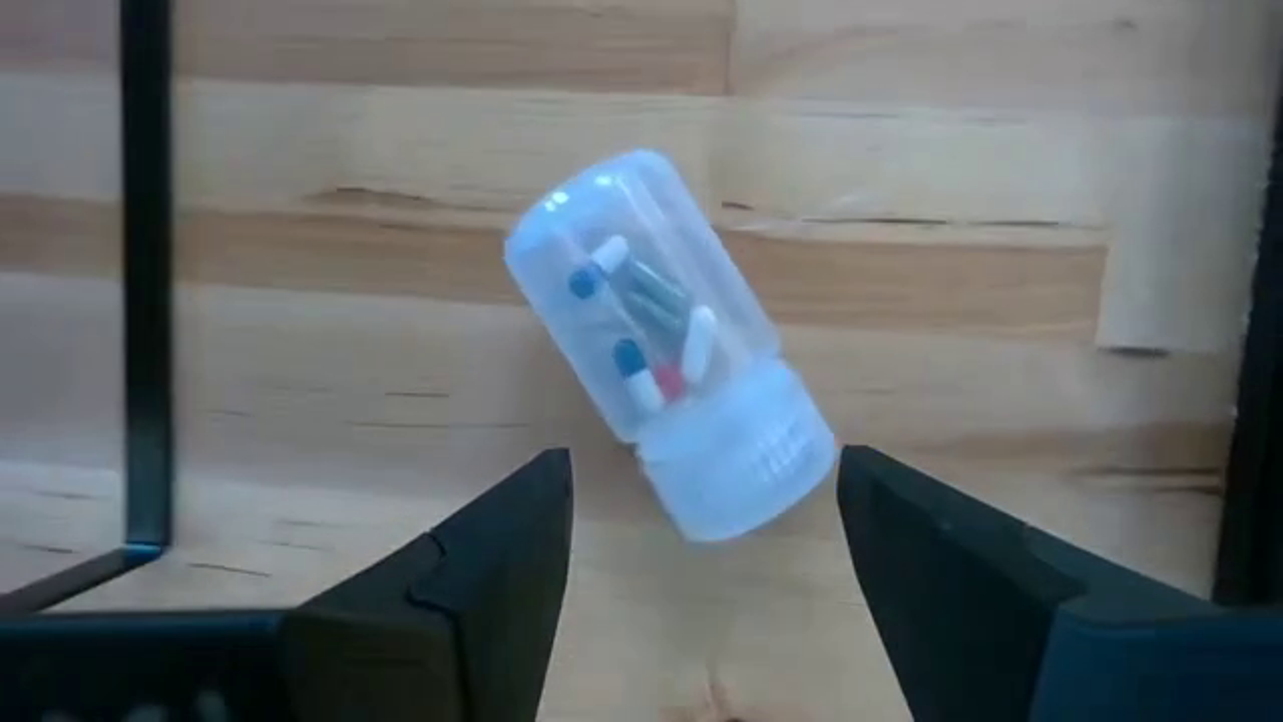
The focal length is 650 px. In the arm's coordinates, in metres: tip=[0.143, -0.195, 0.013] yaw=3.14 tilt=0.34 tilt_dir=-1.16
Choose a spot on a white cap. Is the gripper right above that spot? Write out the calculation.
White cap: pixel (736, 452)
Spot straight below the gripper: (717, 472)
Offset right in the image ≈ 0.003 m
Offset up in the image ≈ 0.004 m
Image right, in the arm's axes = (cos(yaw), sin(yaw)) = (cos(3.14), sin(3.14)) = (-1.000, 0.002)
Image up, in the arm's axes = (-sin(yaw), cos(yaw)) = (-0.002, -1.000)
Move = offset right × image right + offset up × image up = 0.003 × (-1.000, 0.002) + 0.004 × (-0.002, -1.000) = (-0.003, -0.004) m
New position = tip + move = (0.143, -0.195) + (-0.003, -0.004) = (0.140, -0.199) m
Length of the move = √((-0.003)² + (-0.004)²) = 0.005 m
Lined up (within 0.02 m)? 0.005 < 0.02, so yes
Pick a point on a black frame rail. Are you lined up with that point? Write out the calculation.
Black frame rail: pixel (135, 103)
Spot straight below the gripper: (717, 472)
Offset right in the image ≈ -0.132 m
Offset up in the image ≈ 0.075 m
Image right, in the arm's axes = (cos(yaw), sin(yaw)) = (cos(3.14), sin(3.14)) = (-1.000, 0.002)
Image up, in the arm's axes = (-sin(yaw), cos(yaw)) = (-0.002, -1.000)
Move = offset right × image right + offset up × image up = -0.132 × (-1.000, 0.002) + 0.075 × (-0.002, -1.000) = (0.132, -0.075) m
New position = tip + move = (0.143, -0.195) + (0.132, -0.075) = (0.275, -0.270) m
Length of the move = √(0.132² + (-0.075)²) = 0.152 m
Lined up (within 0.02 m)? 0.152 ≥ 0.02, so no
